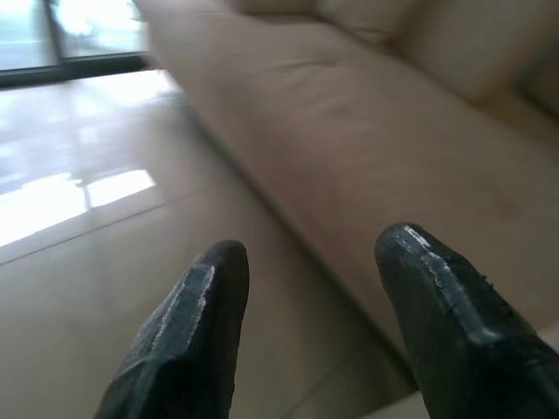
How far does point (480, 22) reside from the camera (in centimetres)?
95.2

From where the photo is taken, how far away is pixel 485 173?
859 mm

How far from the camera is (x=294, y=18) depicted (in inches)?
41.43

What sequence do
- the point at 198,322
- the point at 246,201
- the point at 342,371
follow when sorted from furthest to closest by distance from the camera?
the point at 246,201 > the point at 342,371 > the point at 198,322

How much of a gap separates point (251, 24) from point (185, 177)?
0.45 meters

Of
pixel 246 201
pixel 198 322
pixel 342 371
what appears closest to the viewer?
pixel 198 322

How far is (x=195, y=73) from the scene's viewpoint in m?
0.88

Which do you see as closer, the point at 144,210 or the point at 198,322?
the point at 198,322

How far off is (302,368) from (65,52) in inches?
44.96

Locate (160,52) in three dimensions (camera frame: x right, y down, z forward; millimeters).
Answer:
(-335, -429, 965)

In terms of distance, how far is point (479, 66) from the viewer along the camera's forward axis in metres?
0.98

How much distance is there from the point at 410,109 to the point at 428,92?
159 millimetres

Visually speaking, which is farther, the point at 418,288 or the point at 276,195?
the point at 276,195

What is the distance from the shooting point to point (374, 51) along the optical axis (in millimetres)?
1062

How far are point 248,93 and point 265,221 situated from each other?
0.33 m

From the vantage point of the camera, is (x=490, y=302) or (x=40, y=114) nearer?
(x=490, y=302)

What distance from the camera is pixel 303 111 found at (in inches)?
33.44

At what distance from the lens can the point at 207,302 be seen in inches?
2.62

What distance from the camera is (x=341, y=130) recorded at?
2.769 ft

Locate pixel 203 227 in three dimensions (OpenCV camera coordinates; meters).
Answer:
(-0.200, 0.045, 0.889)

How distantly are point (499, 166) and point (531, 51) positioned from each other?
0.36 meters

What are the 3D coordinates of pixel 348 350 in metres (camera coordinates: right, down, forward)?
(0.153, 0.333, 0.836)

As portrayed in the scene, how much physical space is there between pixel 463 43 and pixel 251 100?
2.079ft
